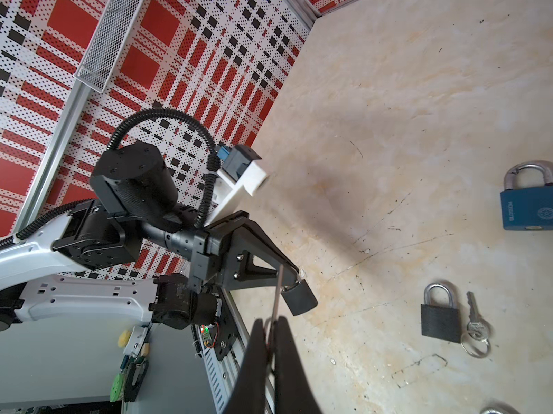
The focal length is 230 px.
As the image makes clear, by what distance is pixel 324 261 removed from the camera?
0.37m

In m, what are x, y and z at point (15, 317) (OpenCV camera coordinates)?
(-0.404, 0.160, 0.344)

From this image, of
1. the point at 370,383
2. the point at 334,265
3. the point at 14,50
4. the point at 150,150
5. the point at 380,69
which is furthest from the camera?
the point at 14,50

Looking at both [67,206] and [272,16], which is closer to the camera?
[67,206]

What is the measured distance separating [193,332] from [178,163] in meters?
0.44

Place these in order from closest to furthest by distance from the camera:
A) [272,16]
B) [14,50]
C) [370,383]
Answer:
[370,383], [14,50], [272,16]

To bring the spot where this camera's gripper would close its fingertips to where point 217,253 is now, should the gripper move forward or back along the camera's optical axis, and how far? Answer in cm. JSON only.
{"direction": "forward", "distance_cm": 13.4}

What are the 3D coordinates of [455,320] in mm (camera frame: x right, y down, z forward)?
(168, 100, 229)

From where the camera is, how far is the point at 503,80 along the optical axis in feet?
0.91

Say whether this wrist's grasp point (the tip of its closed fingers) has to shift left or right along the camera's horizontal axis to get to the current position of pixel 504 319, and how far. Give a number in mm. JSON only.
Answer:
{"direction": "right", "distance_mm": 205}

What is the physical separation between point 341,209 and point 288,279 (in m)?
0.18

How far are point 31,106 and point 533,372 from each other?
2.885 feet

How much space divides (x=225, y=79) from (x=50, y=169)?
49.8 centimetres

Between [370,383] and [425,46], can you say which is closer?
[370,383]

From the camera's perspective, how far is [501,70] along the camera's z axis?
28.1cm

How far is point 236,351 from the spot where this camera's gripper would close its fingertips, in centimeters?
42.0

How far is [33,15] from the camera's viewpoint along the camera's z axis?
0.45 metres

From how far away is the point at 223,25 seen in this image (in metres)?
0.63

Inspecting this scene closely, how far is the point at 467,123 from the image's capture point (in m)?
0.29

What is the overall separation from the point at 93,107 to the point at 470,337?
0.79m

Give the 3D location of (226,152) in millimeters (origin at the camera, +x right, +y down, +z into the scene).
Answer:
(-53, -55, 245)

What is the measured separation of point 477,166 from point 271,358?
30.7cm

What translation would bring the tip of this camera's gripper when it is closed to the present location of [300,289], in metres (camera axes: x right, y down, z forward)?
(0.030, 0.034, 0.157)

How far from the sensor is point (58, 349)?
2.338 ft

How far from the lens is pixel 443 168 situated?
291 mm

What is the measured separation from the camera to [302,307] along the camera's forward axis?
0.25 metres

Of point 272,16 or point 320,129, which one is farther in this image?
point 272,16
